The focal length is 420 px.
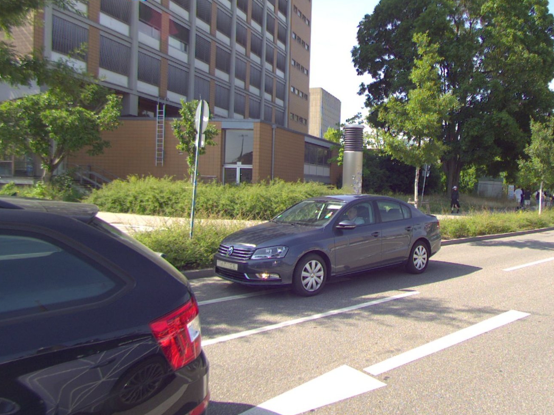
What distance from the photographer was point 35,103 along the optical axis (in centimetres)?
2350

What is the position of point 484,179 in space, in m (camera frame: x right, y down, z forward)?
(23.44, -2.99, 45.44)

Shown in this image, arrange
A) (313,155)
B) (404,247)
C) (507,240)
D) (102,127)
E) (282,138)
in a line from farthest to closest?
1. (313,155)
2. (282,138)
3. (102,127)
4. (507,240)
5. (404,247)

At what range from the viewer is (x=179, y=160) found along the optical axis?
26797mm

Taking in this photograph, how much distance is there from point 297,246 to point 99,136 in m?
25.9

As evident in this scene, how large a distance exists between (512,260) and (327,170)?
2655 centimetres

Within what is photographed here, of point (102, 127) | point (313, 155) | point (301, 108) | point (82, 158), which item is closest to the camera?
point (102, 127)

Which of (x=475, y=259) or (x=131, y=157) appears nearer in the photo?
(x=475, y=259)

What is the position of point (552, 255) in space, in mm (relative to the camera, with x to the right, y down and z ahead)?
(6994, 1170, 10091)

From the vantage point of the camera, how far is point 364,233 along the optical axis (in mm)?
6712

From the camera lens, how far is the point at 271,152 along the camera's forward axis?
26.3 m

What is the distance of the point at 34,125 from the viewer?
2356 centimetres

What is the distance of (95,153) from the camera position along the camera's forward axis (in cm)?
2392

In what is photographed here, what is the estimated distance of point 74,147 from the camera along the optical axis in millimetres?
24733

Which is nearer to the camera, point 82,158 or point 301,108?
point 82,158

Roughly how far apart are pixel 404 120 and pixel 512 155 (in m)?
25.1

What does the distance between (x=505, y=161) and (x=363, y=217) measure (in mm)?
32542

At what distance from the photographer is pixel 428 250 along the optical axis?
7900mm

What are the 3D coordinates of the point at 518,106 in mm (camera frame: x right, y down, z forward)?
(16489, -6650, 27071)

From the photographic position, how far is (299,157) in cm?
2968

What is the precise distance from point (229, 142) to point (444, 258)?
19.4 meters

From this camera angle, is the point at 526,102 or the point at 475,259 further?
the point at 526,102

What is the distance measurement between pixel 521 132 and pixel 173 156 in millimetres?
23387
